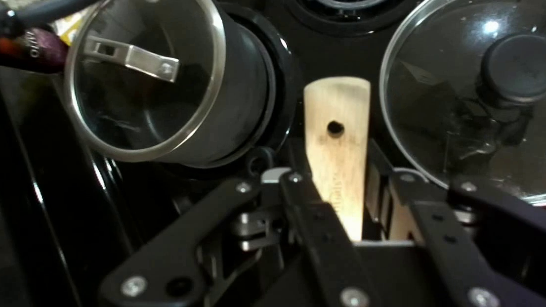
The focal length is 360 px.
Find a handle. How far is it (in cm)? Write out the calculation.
Location: (123, 54)
Endpoints: (85, 43), (177, 72)
Span in pixels = sqrt((177 - 85)^2 + (72 - 43)^2) = 96 px
Actual span ≈ 7.9 cm
Depth = focal length * actual span / span in pixels = 360 * 7.9 / 96 = 29.6 cm
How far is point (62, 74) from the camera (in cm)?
52.9
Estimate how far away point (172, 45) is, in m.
0.367
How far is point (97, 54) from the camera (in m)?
0.291
